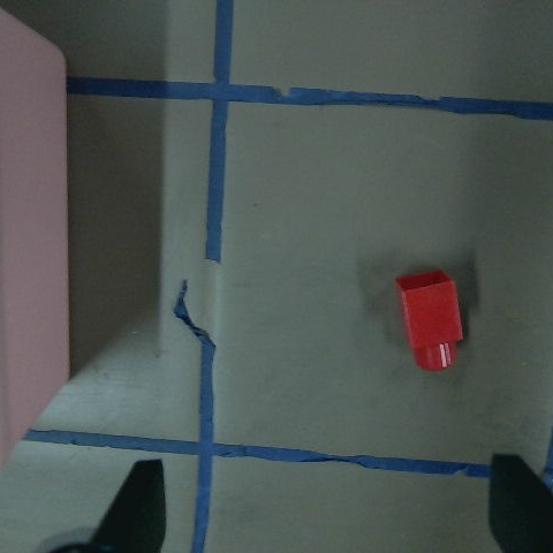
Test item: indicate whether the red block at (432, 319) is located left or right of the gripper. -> Right, no doubt.
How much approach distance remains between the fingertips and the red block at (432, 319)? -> 156 millimeters more.
